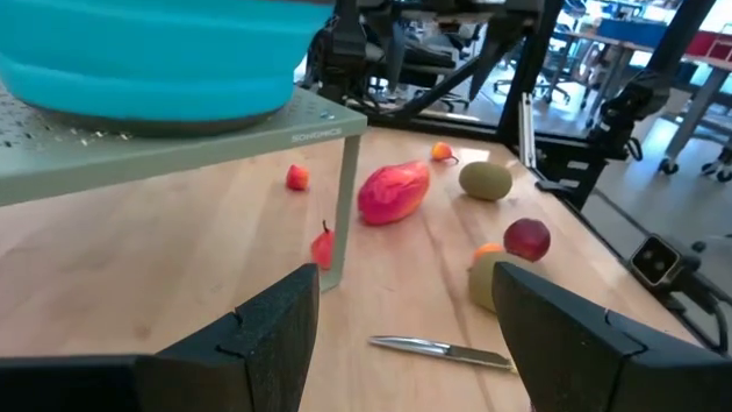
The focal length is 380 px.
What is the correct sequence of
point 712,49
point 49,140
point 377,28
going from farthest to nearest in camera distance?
1. point 712,49
2. point 377,28
3. point 49,140

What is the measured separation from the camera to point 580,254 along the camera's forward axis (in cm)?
43.9

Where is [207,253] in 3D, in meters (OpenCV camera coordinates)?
(-0.144, 0.043, 0.343)

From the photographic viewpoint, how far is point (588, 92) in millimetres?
4761

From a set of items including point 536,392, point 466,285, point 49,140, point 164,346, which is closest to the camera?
point 536,392

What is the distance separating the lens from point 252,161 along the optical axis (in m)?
0.521

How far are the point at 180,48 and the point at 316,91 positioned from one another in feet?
2.161

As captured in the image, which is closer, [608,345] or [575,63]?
[608,345]

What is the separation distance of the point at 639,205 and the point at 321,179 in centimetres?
298.2

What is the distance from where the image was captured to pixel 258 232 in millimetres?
383

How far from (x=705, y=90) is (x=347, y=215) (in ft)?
14.561

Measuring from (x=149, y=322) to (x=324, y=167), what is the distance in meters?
0.321

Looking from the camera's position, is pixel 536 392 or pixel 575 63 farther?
pixel 575 63

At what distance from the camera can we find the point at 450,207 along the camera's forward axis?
49.3 centimetres

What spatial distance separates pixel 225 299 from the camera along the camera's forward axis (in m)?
0.299

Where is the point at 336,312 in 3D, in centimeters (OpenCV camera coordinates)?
(-2.4, 8.6, 30.5)

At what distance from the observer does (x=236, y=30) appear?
0.152m

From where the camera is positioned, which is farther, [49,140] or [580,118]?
[580,118]

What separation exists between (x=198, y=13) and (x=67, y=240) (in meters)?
0.294

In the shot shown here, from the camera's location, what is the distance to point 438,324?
310 millimetres

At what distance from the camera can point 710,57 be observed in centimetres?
328.1

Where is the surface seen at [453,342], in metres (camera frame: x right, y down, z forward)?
(0.069, 0.108, 0.295)

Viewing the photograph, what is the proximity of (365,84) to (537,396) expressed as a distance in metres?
0.738
